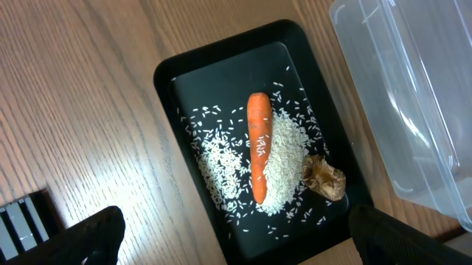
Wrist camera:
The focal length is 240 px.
forward distance from fingertips along the approach axis to the black tray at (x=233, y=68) - 25 cm
left-right and up-down from the gripper's centerline to the black tray - Left: 1 cm, up: 1 cm
